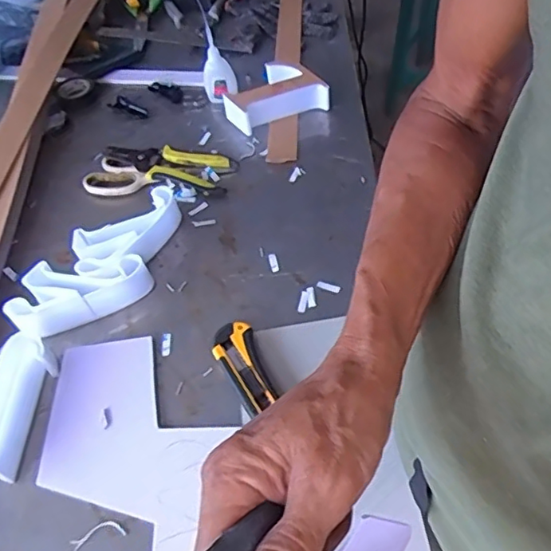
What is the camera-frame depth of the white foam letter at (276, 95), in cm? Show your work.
Opposite edges: (226, 117), (328, 85)
True size parallel to the image plane ~ 15.1 cm
Apparent size = sqrt((328 - 226)**2 + (117 - 85)**2) = 107 px
Focal length ~ 560 px
Depth = focal length * true size / apparent size = 560 * 15.1 / 107 = 79.0 cm
